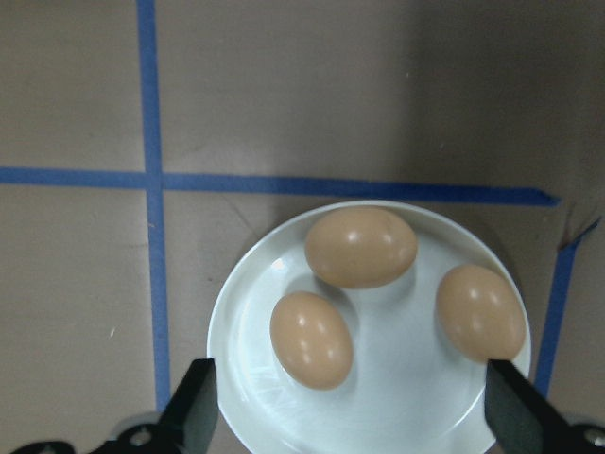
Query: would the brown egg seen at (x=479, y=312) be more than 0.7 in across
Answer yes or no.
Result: Yes.
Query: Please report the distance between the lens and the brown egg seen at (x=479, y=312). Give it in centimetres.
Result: Estimated at 23 cm.
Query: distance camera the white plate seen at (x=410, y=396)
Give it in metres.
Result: Its depth is about 0.27 m.
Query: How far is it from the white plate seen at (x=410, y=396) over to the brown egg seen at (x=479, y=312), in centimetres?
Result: Approximately 8 cm.
